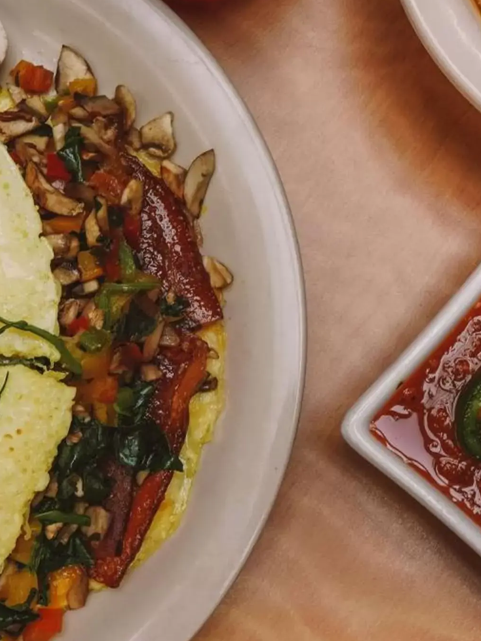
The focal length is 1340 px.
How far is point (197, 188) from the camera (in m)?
0.404
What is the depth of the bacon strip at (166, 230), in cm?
40.4
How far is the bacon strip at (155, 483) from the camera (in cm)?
40.7
